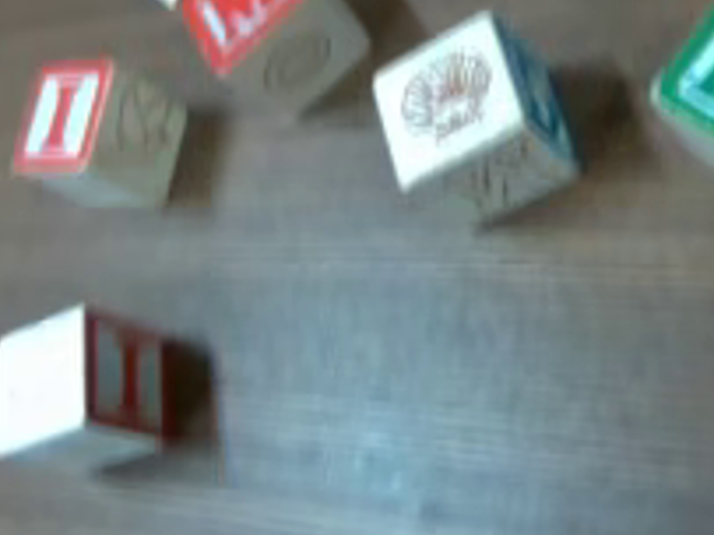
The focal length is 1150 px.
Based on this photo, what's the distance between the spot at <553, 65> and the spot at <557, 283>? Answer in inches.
2.0

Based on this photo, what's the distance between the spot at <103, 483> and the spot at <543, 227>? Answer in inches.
5.2

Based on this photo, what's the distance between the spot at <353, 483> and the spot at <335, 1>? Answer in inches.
4.6

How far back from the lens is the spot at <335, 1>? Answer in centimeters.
27.9

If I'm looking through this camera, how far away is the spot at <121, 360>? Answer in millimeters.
281

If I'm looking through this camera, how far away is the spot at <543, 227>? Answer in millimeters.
247

